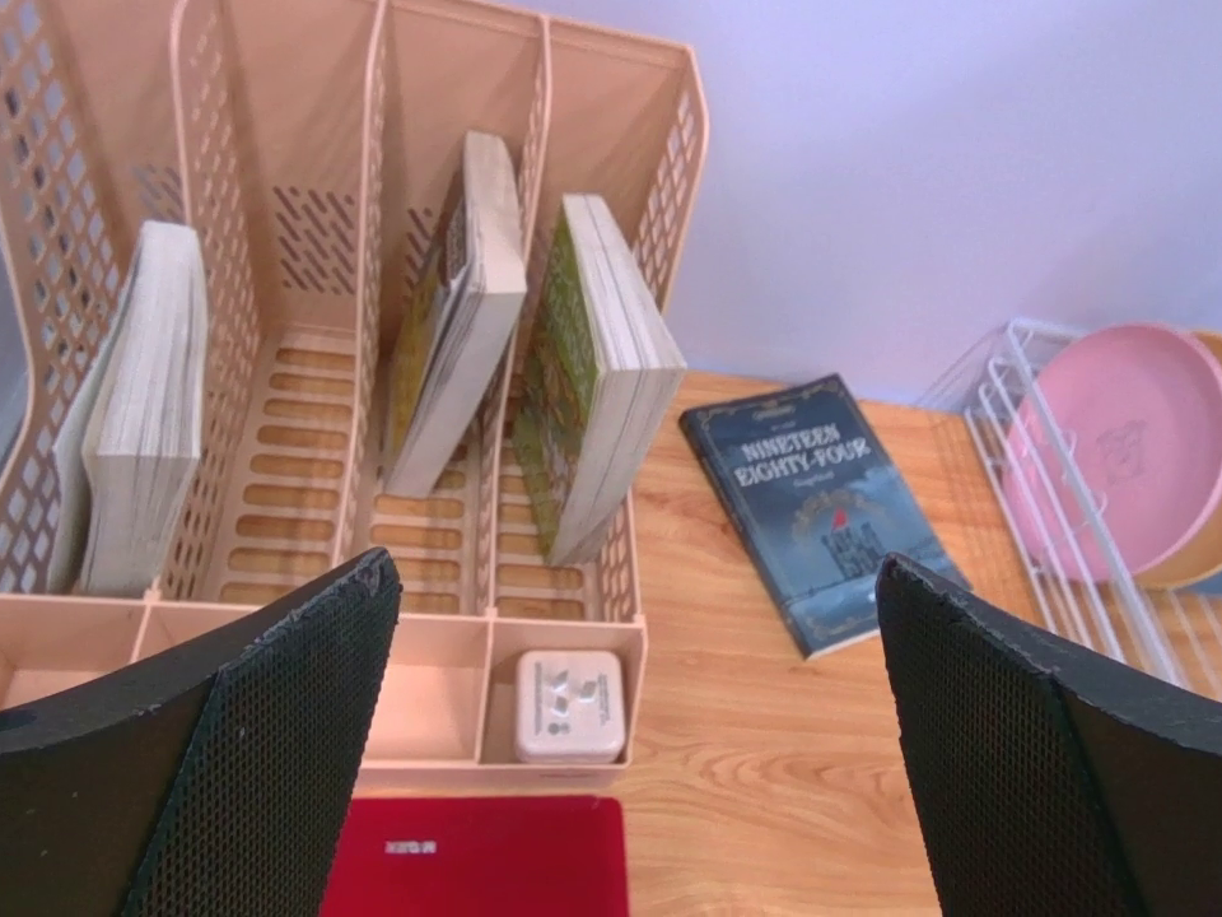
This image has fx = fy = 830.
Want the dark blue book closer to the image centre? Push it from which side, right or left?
Right.
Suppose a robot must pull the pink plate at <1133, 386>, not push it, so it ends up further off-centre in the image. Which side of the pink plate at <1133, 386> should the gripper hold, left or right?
Right.
